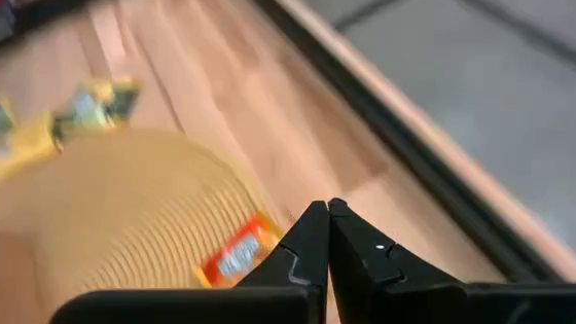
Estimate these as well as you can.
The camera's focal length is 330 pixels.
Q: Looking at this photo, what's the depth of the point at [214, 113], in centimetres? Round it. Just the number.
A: 33
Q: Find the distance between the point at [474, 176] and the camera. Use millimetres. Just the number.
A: 226
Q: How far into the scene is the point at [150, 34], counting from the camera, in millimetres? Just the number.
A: 422
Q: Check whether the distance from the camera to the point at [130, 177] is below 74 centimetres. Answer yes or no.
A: Yes
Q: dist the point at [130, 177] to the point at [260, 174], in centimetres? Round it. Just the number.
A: 12
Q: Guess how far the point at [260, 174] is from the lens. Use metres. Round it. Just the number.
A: 0.28
